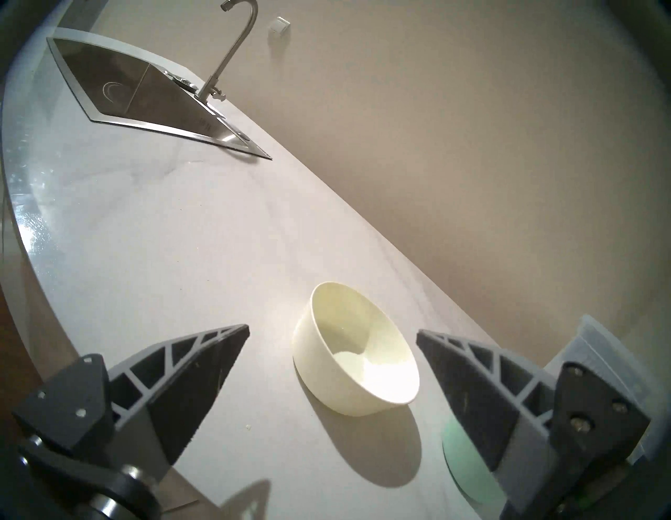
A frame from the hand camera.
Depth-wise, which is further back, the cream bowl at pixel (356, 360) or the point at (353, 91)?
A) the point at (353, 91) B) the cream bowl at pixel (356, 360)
A
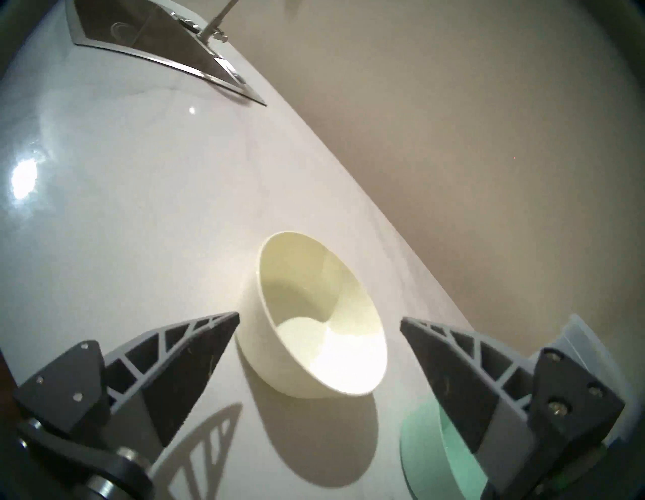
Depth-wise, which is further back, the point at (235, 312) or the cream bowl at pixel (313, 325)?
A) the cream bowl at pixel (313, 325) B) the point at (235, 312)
A
